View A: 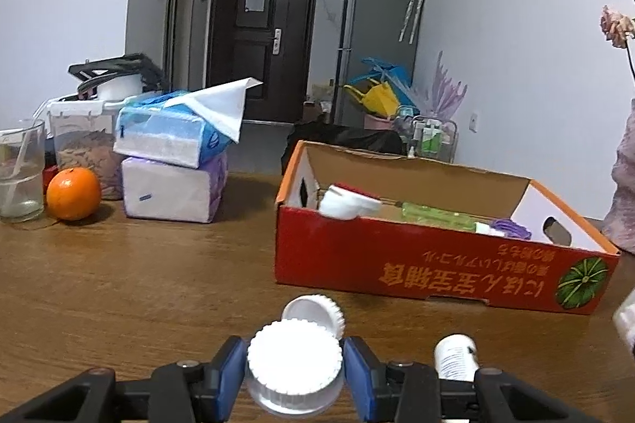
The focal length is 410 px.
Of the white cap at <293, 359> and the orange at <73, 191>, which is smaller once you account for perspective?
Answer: white cap
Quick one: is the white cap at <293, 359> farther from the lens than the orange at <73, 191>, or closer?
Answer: closer
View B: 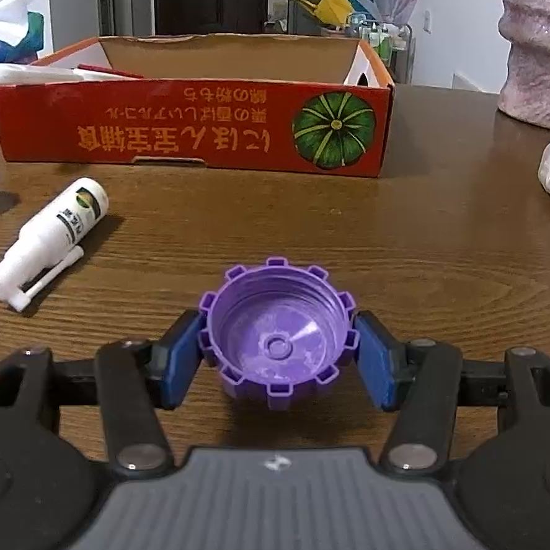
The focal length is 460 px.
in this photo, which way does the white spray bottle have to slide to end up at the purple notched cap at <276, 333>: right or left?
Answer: right
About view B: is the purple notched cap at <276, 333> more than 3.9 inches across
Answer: no
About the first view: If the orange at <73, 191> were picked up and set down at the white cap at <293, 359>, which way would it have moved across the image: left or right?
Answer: right
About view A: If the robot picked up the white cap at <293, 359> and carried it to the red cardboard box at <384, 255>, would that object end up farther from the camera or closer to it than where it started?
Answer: farther
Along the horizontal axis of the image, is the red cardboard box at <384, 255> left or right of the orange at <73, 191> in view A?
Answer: right
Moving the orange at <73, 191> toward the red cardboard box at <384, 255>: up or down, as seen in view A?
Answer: down
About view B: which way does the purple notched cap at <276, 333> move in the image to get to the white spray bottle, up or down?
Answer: up
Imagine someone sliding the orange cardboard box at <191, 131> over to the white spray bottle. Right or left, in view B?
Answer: left
